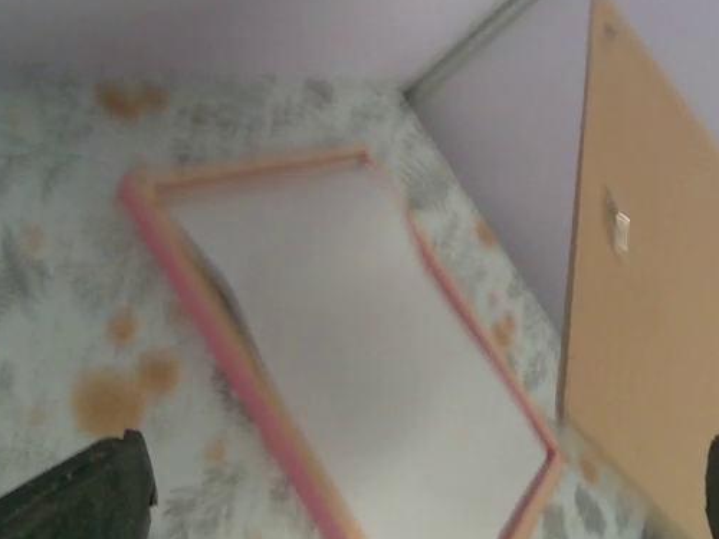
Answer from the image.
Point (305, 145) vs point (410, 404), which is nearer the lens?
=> Point (410, 404)
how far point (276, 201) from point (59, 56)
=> ~216mm
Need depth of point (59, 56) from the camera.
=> ~502mm
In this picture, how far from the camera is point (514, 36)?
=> ~882mm
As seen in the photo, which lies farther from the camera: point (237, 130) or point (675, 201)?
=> Point (237, 130)
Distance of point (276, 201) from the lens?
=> ~610mm
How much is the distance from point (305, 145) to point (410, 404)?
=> ~302mm
